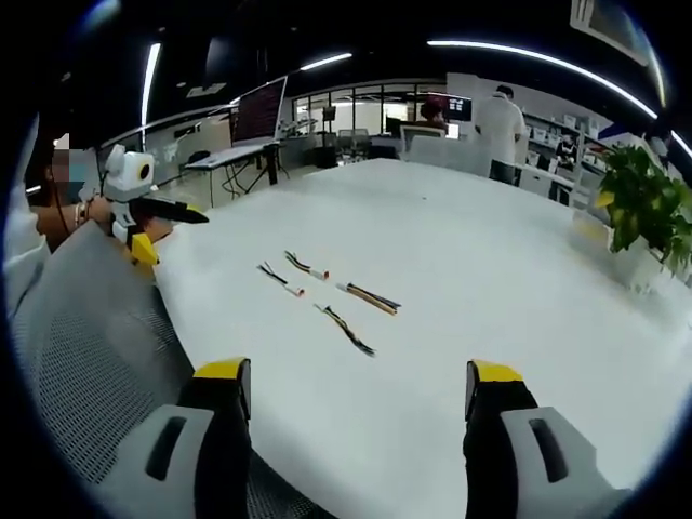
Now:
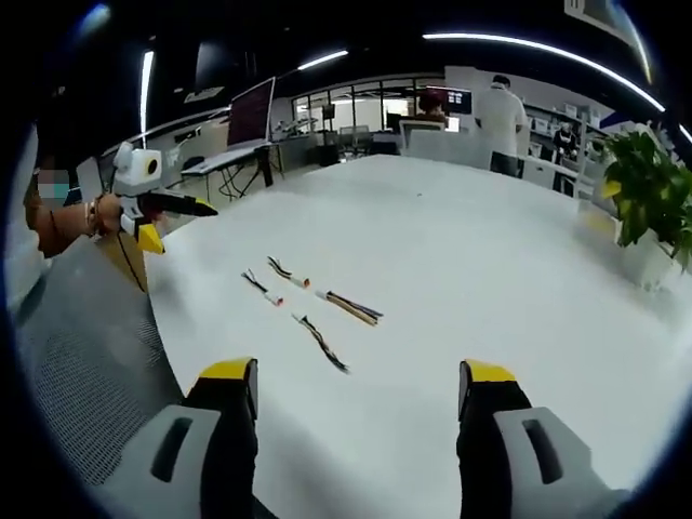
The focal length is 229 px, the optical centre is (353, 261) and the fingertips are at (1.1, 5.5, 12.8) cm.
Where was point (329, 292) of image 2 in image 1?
[349, 284]
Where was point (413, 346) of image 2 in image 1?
[431, 333]
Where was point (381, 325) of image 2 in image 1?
[400, 315]
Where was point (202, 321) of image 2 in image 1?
[219, 312]
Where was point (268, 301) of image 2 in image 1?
[289, 292]
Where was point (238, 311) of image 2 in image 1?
[257, 302]
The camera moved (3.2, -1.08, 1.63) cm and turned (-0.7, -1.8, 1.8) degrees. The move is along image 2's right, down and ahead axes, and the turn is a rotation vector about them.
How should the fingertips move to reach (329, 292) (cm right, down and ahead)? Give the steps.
Same point in image 1: (349, 284)
Lens distortion: small
Corrected for the turn = (349, 284) rotated by (0.7, 1.8, -1.8) degrees = (357, 281)
Parallax in x = 357 − 329 = 28 px
Pixels from centre = 357 − 353 = 4 px
Depth = (focal length × move right − pixels from centre × move ahead) ÷ parallax = (229 × 3.2 − 4 × 1.63) ÷ 28 = (732.8 − 6.52) ÷ 28 = 726.28 ÷ 28 = 25.9 cm
Right of the camera = (x − centre x) × depth ÷ focal length = (329 − 353) × 25.9 ÷ 229 = -2.7 cm
Down from the camera = (y − centre y) × depth ÷ focal length = (292 − 261) × 25.9 ÷ 229 = 3.5 cm
Offset = (right, down, depth) − fingertips = (-2.7, 3.5, 25.9) − (1.1, 5.5, 12.8) = (-3.8, -2.0, 13.1) cm
Between the fingers? no
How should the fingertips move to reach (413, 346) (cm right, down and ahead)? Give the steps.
Same point in image 1: (431, 333)
Lens distortion: too large to triangulate
Depth ≈ 19.5 cm
Right of the camera ≈ 5.5 cm
Down from the camera ≈ 7.8 cm
Offset = (right, down, depth) − fingertips = (5.5, 7.8, 19.5) − (1.1, 5.5, 12.8) = (4.4, 2.3, 6.7) cm
Between the fingers? no
